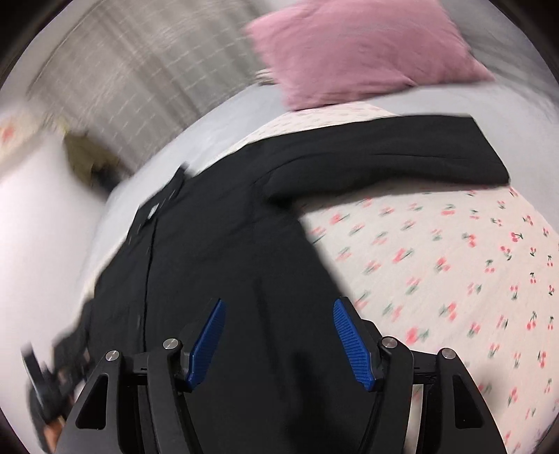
**Question:** Please tell me whether the spot at pixel (384, 334) or the spot at pixel (151, 191) is farther from the camera.
**Answer:** the spot at pixel (151, 191)

**Question:** Please tell me whether the spot at pixel (289, 202) or the spot at pixel (364, 168) is farther from the camera.
**Answer:** the spot at pixel (289, 202)

**Question:** Please tell me whether the spot at pixel (455, 330) or the spot at pixel (243, 236) is farther from the camera.
**Answer:** the spot at pixel (243, 236)

**Question:** How far away does the spot at pixel (170, 310) sit from the point where this was shot?
**Answer:** 25.9 centimeters

**Question:** what's the real distance the spot at pixel (364, 168) to the spot at pixel (170, 310)
**Answer:** 30.5 centimeters

